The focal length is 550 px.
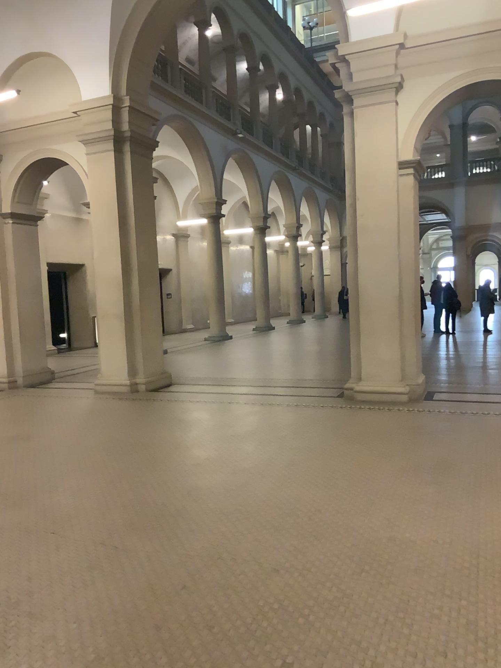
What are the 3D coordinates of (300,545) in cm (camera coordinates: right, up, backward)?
(31, -132, -335)

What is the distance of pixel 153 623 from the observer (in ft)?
8.61

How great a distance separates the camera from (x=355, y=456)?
4984 mm

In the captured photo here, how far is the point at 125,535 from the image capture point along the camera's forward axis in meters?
3.60

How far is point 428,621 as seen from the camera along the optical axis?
2570 mm

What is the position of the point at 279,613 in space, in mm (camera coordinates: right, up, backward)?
(144, -1380, -2668)

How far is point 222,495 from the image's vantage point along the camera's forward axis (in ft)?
13.8

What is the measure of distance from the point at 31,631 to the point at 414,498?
263 centimetres

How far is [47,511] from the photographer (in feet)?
13.3

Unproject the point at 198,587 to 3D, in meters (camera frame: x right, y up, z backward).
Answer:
(-0.27, -1.38, -2.93)

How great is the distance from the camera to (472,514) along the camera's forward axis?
3689mm

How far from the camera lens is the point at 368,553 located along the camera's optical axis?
3.23 m

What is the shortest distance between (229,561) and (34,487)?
2119 mm

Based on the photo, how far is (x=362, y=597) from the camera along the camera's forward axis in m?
2.77
